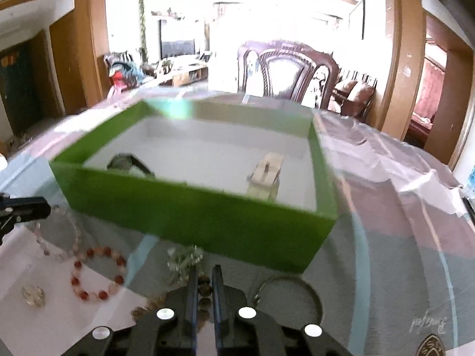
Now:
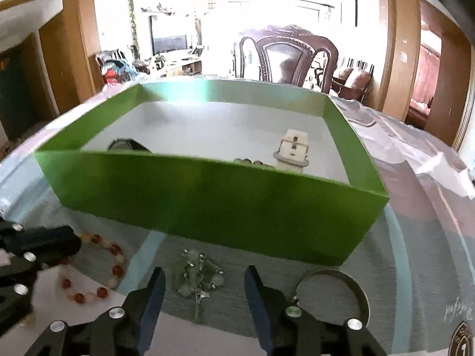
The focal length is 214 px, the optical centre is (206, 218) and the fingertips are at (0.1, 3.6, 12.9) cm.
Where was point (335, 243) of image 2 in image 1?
[295, 254]
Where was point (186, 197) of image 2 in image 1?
[173, 211]
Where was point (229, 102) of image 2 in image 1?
[224, 121]
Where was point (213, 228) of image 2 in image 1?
[195, 236]
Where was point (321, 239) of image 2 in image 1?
[281, 250]
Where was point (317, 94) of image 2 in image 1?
[305, 116]
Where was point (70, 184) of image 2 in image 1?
[78, 191]
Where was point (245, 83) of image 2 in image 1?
[239, 106]
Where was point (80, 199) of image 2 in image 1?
[86, 204]
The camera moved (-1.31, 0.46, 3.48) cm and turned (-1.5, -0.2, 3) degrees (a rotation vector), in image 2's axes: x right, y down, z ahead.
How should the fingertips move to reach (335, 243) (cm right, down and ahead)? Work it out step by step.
Same point in image 1: (295, 254)
Lens distortion: too large to triangulate
Estimated depth ~ 11.7 cm
Right of the camera ~ 8.2 cm
Down from the camera ~ 1.6 cm
Offset = (right, down, depth) - fingertips = (8.2, 1.6, 11.7) - (0.1, 3.6, 12.9) = (8.1, -2.0, -1.2) cm
Between the fingers? no
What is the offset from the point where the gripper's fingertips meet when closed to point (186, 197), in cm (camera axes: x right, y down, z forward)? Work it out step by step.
Same point in image 1: (173, 211)
Lens distortion: small
Corrected for the turn = (173, 211) rotated by (1.5, 0.2, -3) degrees = (173, 207)
Disparity in x = 173 - 186 = -13 px
Pixels from centre = 173 - 206 = -33 px
Depth = (focal length * move right - pixels from centre * move ahead) / disparity = (214 * (-1.31) - (-33) * 3.48) / (-13) = (-280.34 - (-114.84)) / (-13) = -165.5 / (-13) = 12.7 cm
Right of the camera = (x - centre x) * depth / focal length = (186 - 206) * 12.7 / 214 = -1.2 cm
Down from the camera = (y - centre y) * depth / focal length = (197 - 218) * 12.7 / 214 = -1.2 cm
Offset = (right, down, depth) - fingertips = (-1.2, -1.2, 12.7) - (0.1, 3.6, 12.9) = (-1.3, -4.8, -0.2) cm
Between the fingers? no
